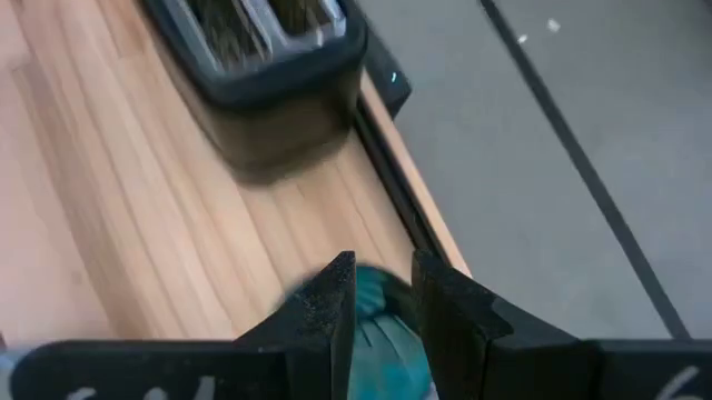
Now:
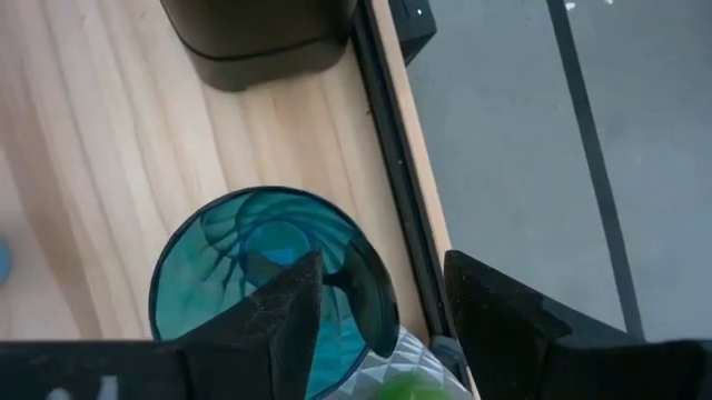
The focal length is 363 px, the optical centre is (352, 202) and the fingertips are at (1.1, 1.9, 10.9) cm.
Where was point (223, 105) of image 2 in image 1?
[258, 199]
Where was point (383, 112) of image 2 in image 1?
[390, 177]
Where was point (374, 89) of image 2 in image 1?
[379, 160]
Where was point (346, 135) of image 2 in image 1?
[364, 204]
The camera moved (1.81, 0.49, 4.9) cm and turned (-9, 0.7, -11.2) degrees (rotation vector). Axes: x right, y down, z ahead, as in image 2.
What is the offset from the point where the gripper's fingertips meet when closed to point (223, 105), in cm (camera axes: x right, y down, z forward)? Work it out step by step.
Same point in image 1: (258, 199)
Lens distortion: small
With the camera's turn undone = (258, 199) rotated by (9, -0.7, 11.2) degrees = (260, 123)
Disparity in x = 260 - 223 = 37 px
Pixels from centre = 260 - 352 = -92 px
Depth = (focal length * move right - pixels from centre * move ahead) / disparity = (363 * 1.81 - (-92) * 4.9) / 37 = (657.03 - (-450.8)) / 37 = 1107.83 / 37 = 29.9 cm
Right of the camera: about -10.8 cm
Down from the camera: about -8.2 cm
From the fingertips = (right, down, depth) - fingertips = (-10.8, -8.2, 29.9) - (1.1, 1.9, 10.9) = (-11.9, -10.1, 19.0) cm
Between the fingers? no
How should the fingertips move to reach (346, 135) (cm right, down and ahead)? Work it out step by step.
Same point in image 1: (364, 204)
Lens distortion: small
With the camera's turn undone = (364, 204) rotated by (9, -0.7, 11.2) degrees = (365, 149)
Disparity in x = 365 - 346 = 19 px
Pixels from centre = 365 - 352 = 13 px
Depth = (focal length * move right - pixels from centre * move ahead) / disparity = (363 * 1.81 - 13 * 4.9) / 19 = (657.03 - 63.7) / 19 = 593.33 / 19 = 31.2 cm
Right of the camera = (x - centre x) * depth / focal length = (346 - 352) * 31.2 / 363 = -0.5 cm
Down from the camera = (y - centre y) * depth / focal length = (135 - 202) * 31.2 / 363 = -5.8 cm
From the fingertips = (right, down, depth) - fingertips = (-0.5, -5.8, 31.2) - (1.1, 1.9, 10.9) = (-1.6, -7.7, 20.3) cm
Between the fingers? no
